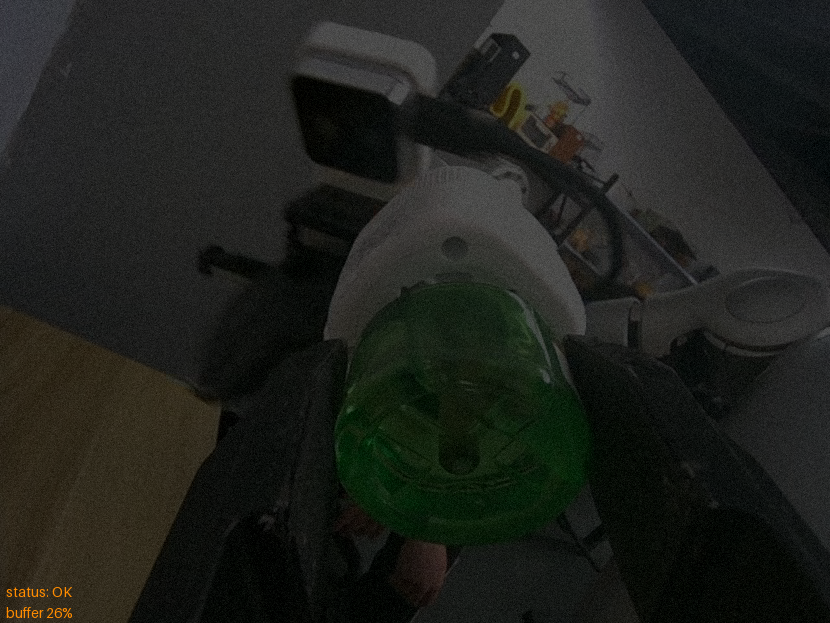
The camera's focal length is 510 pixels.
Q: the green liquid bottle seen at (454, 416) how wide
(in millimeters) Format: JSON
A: {"answer_mm": 40}
